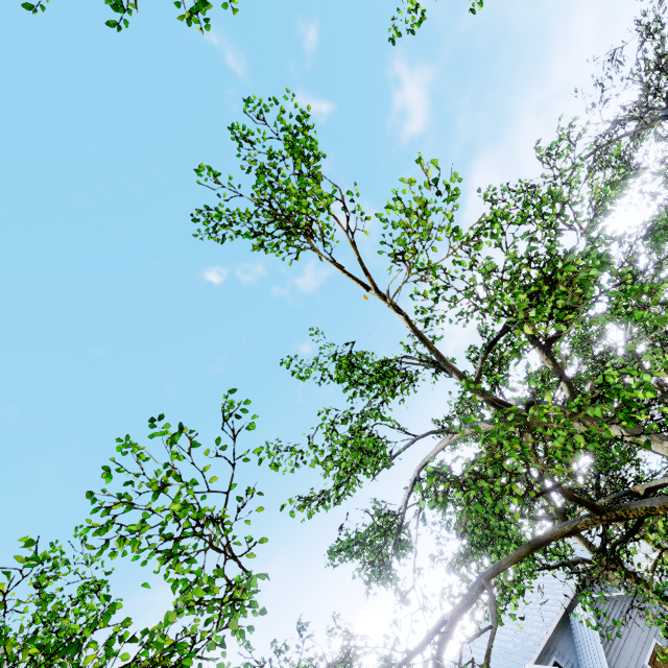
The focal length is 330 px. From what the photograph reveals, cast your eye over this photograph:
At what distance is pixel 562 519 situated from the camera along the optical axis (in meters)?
14.7

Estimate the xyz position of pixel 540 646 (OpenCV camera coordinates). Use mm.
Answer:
(12614, 19128, 20438)

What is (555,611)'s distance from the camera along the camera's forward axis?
22.1 m

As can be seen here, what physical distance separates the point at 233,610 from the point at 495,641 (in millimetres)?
28054

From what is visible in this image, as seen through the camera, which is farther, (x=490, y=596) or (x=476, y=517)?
(x=476, y=517)

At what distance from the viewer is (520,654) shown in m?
20.7

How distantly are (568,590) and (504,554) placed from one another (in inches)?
944

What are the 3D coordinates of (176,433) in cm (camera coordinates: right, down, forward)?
(-226, 143, 480)

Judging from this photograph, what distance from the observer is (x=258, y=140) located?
823 centimetres

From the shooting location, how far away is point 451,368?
8430 mm

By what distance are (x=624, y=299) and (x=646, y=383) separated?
419 centimetres

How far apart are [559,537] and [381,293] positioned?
6.06 meters

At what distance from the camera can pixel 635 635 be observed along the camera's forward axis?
746 inches

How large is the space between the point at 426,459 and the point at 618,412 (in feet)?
24.9

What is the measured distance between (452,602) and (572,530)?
135 inches

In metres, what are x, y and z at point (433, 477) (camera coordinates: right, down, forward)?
(1.24, 1.78, 4.14)

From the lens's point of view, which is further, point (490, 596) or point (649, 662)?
point (649, 662)

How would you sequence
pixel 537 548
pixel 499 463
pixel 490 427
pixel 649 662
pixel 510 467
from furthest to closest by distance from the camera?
pixel 649 662 > pixel 490 427 > pixel 537 548 > pixel 510 467 > pixel 499 463

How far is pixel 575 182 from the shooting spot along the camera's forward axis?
7902mm

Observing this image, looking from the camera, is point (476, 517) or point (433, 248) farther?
point (476, 517)

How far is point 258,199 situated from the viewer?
751 centimetres

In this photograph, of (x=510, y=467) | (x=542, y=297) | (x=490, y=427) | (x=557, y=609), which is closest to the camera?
(x=510, y=467)

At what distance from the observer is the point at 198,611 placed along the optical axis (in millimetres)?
5348
